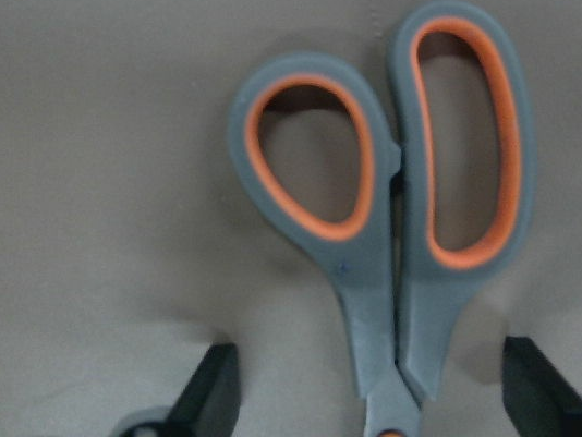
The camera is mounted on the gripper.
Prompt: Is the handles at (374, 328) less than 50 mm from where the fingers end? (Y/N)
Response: Y.

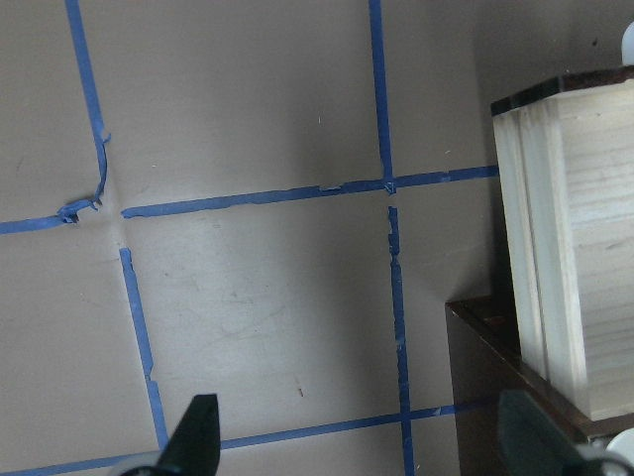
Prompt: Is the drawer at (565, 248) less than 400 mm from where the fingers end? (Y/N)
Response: Y.

